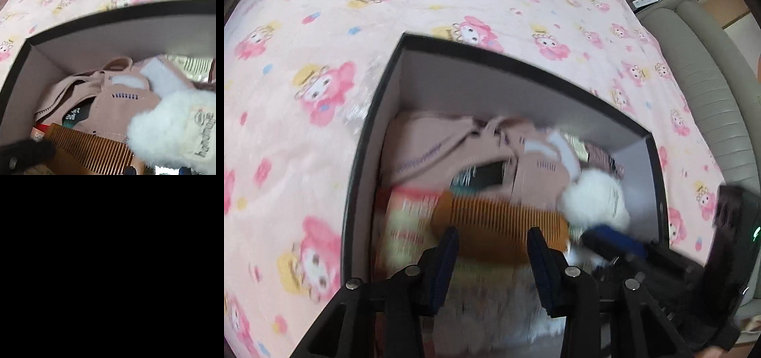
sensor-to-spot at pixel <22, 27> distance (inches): 20
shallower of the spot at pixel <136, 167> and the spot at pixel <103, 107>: spot at pixel <136, 167>
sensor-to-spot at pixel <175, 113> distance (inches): 5
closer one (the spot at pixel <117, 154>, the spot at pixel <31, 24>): spot at pixel <117, 154>
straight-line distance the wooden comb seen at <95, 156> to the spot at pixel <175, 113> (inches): 3
